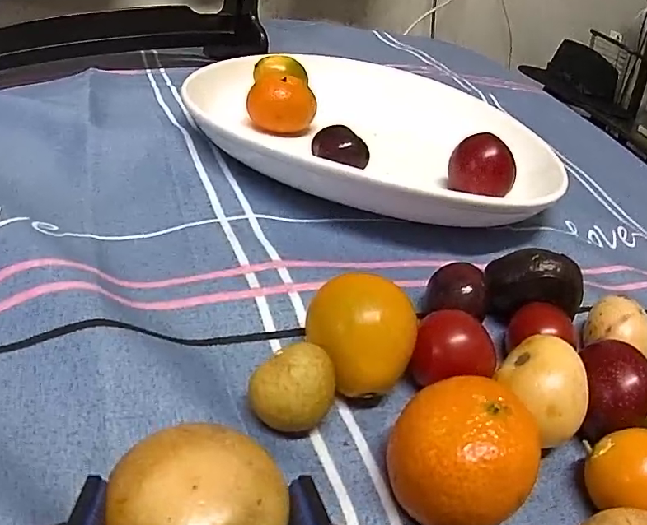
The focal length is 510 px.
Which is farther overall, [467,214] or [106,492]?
[467,214]

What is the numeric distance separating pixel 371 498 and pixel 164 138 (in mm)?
235

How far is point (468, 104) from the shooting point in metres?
0.402

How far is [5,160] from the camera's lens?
0.254m

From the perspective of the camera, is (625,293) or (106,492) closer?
(106,492)

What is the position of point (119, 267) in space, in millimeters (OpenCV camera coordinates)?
(-83, 1, 196)

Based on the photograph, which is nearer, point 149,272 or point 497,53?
point 149,272

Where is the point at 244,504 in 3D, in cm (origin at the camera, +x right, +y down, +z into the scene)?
(-1.6, 5.2, 10.0)

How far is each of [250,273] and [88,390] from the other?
8.3cm

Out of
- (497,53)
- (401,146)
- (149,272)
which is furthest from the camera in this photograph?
(497,53)

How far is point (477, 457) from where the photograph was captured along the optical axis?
11.8 cm

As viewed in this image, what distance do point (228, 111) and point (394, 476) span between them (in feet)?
0.861

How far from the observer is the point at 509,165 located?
0.278m

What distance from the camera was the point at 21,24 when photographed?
0.348 meters

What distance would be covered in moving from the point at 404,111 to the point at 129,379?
0.327m

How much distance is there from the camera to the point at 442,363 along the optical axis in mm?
165

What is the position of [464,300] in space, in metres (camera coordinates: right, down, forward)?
(0.054, 0.013, 0.189)

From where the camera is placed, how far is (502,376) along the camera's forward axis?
0.162 m

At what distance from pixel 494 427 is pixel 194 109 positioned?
218mm

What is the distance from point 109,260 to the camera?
198 millimetres

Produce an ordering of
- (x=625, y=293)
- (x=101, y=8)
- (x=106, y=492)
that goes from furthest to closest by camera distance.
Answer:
1. (x=101, y=8)
2. (x=625, y=293)
3. (x=106, y=492)

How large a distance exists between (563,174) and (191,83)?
0.244m

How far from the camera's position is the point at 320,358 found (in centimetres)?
14.8
